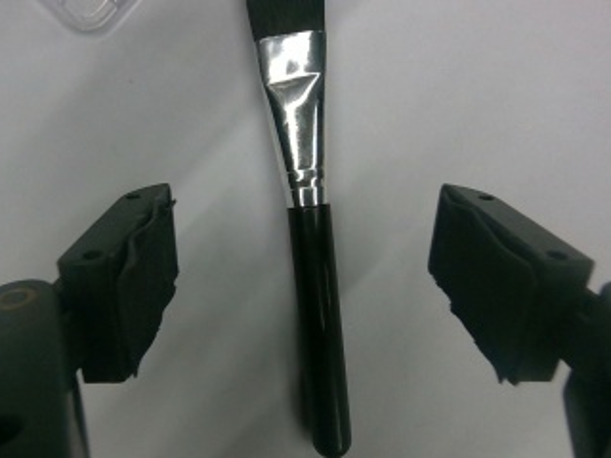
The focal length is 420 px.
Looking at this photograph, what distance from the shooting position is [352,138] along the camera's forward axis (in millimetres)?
124

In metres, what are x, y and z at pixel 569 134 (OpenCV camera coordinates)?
(0.081, -0.029, 0.132)

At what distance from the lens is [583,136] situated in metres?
0.13

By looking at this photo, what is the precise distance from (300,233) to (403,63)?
0.06 metres

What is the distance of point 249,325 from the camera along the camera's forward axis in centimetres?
12.6

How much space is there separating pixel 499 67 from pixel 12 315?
0.14 metres

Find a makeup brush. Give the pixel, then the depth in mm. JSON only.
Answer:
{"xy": [306, 237], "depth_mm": 116}

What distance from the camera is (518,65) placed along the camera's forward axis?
5.02 inches

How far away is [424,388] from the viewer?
0.442 ft

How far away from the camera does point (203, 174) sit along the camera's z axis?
120 millimetres

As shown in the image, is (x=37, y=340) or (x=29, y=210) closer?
(x=37, y=340)

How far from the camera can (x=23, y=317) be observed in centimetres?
6.3

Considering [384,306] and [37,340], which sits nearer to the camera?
[37,340]

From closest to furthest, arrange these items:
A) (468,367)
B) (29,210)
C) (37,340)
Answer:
(37,340), (29,210), (468,367)

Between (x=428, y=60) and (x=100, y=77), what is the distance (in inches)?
3.75

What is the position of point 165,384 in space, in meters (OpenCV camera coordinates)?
(-0.043, 0.048, 0.124)

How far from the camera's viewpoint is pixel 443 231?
101 mm

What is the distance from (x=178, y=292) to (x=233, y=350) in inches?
0.96
